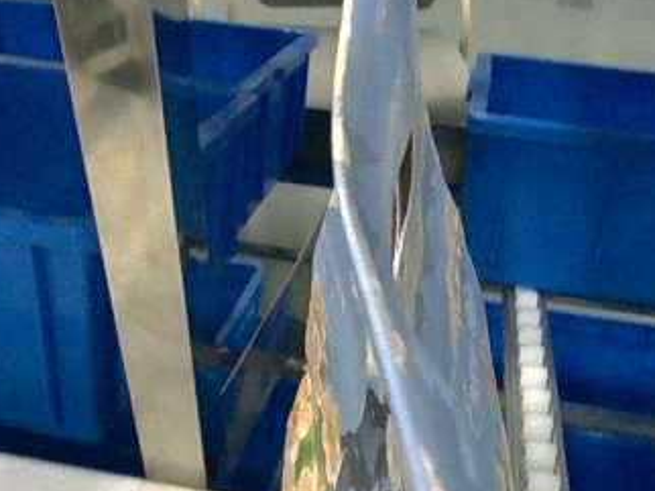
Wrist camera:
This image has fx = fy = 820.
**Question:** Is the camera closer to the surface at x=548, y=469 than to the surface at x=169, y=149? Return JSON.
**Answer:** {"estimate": false}

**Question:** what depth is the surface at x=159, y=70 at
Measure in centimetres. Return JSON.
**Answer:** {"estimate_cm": 30.6}

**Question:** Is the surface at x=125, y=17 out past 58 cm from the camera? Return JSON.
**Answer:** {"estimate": false}

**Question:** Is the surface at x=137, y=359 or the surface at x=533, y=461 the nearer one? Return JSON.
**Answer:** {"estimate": "surface at x=137, y=359"}

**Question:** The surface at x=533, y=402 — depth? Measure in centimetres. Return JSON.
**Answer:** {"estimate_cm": 63.0}

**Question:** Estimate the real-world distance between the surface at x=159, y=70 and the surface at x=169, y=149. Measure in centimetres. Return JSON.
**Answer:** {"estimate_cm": 3.3}

